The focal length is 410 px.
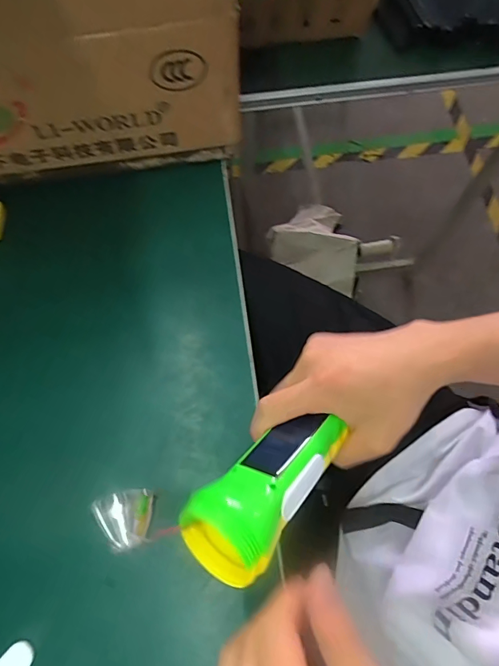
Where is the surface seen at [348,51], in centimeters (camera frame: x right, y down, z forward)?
(13.7, -38.9, 57.6)

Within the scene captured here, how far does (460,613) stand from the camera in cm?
28.0

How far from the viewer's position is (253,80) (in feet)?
1.800

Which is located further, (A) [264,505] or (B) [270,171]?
(B) [270,171]

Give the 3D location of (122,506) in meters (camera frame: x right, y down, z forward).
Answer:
(-0.070, 0.096, 0.226)

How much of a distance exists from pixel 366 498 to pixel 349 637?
0.251 m

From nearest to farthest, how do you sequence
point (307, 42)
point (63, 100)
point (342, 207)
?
point (63, 100), point (307, 42), point (342, 207)

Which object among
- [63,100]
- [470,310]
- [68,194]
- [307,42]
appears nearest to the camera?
[63,100]

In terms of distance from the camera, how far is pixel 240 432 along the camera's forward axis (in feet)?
1.167

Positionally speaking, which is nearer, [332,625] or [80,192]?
[332,625]

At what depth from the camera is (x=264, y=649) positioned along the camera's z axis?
0.621ft

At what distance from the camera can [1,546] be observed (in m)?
0.335

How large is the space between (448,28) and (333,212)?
64.7 cm

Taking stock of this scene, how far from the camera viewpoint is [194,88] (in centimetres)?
36.2

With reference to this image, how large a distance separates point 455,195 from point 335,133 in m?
0.475

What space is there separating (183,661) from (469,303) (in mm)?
1275

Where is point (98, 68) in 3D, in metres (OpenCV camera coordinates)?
(-0.119, -0.209, 0.325)

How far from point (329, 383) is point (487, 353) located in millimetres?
133

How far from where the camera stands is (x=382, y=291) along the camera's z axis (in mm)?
1223

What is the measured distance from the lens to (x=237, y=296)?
409 millimetres

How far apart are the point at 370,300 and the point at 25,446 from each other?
3.394ft

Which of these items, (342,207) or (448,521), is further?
(342,207)

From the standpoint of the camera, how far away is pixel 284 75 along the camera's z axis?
567mm
